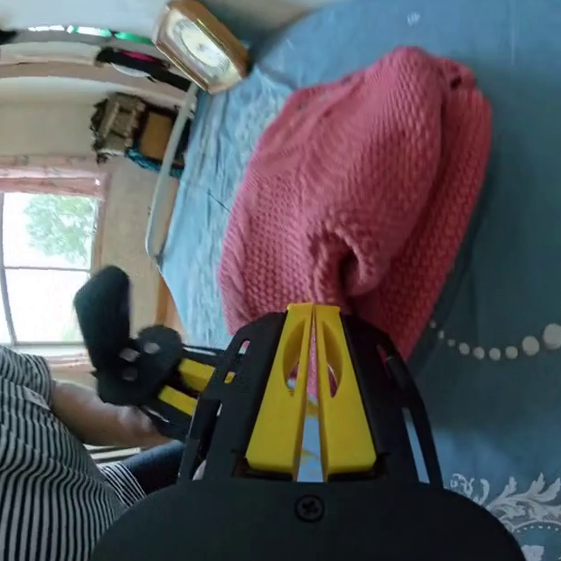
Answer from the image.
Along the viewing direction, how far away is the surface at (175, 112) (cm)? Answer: ~226.7cm
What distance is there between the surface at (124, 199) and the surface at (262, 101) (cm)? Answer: ~324.8cm
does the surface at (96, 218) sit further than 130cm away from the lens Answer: Yes
